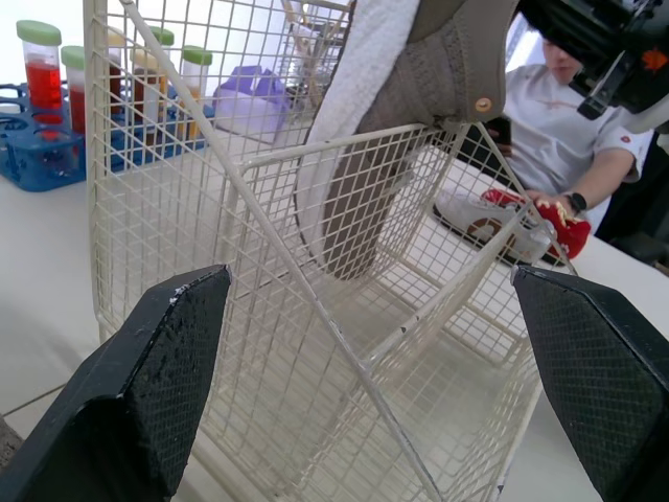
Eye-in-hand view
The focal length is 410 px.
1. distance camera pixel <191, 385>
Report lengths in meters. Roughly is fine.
0.07 m
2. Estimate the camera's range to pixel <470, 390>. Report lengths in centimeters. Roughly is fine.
34 cm
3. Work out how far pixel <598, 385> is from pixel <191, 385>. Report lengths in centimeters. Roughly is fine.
7 cm
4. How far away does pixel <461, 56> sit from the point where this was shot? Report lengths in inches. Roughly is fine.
9 in
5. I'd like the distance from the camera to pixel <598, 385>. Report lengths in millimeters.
69 mm
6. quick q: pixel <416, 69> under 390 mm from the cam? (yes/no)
yes
